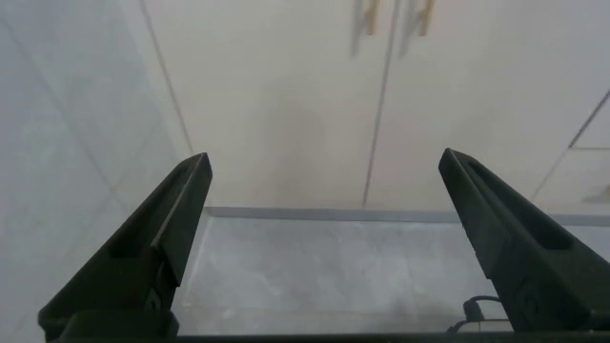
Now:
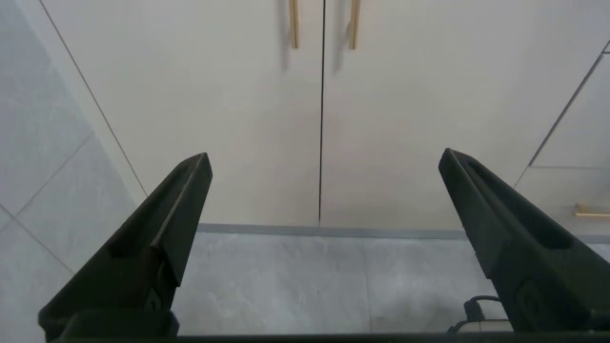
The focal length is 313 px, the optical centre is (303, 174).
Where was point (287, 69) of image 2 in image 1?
[356, 54]
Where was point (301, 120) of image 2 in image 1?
[362, 104]
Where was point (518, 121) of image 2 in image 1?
[565, 104]
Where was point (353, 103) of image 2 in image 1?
[412, 87]
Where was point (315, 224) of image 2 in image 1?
[359, 206]
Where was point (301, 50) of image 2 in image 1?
[372, 36]
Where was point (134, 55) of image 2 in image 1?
[215, 40]
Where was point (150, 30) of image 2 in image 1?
[234, 16]
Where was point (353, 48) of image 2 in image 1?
[422, 34]
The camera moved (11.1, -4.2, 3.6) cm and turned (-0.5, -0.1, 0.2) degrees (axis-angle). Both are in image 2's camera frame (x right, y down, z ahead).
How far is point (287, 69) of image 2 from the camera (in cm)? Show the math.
Same point in image 1: (356, 54)
Lens distortion: small
Without the rotation = (356, 54) rotated by (0.5, 0.1, -0.2) degrees = (356, 51)
Disparity in x = 356 - 287 = 69 px
Pixels from centre = 356 - 303 = 53 px
Depth = (focal length * move right - pixels from centre * move ahead) / disparity = (313 * 11.1 - 53 * 3.6) / 69 = (3474.3 - 190.8) / 69 = 3283.5 / 69 = 47.6 cm
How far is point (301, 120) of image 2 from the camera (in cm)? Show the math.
Same point in image 1: (362, 104)
Lens distortion: small
Without the rotation = (362, 104) rotated by (0.5, 0.1, -0.2) degrees = (362, 101)
Disparity in x = 362 - 301 = 61 px
Pixels from centre = 362 - 303 = 59 px
Depth = (focal length * move right - pixels from centre * move ahead) / disparity = (313 * 11.1 - 59 * 3.6) / 61 = (3474.3 - 212.4) / 61 = 3261.9 / 61 = 53.5 cm
